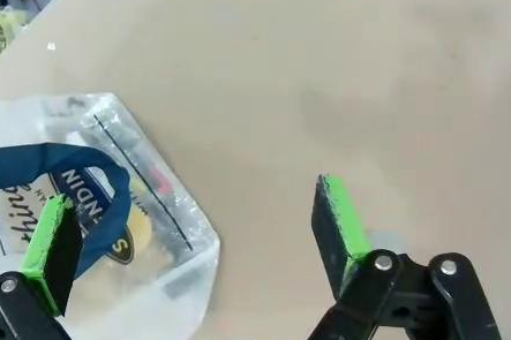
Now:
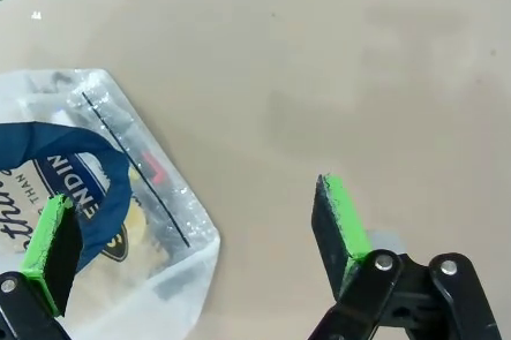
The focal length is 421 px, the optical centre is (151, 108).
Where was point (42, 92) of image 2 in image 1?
[57, 116]
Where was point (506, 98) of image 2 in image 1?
[474, 100]
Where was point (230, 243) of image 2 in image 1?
[230, 246]
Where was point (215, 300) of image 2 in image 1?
[220, 299]
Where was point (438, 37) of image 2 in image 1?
[406, 47]
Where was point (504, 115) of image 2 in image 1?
[473, 117]
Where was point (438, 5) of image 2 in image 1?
[405, 17]
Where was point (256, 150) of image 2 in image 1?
[249, 160]
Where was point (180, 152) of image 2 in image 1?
[183, 165]
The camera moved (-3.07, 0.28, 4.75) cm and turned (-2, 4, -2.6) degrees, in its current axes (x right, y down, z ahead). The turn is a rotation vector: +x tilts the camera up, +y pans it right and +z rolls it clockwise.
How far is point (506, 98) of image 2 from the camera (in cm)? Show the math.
In image 1: (474, 100)
Lens distortion: too large to triangulate
Depth ≈ 24.1 cm
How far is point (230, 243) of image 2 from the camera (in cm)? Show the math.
In image 1: (230, 246)
Lens distortion: too large to triangulate
Depth ≈ 41.4 cm
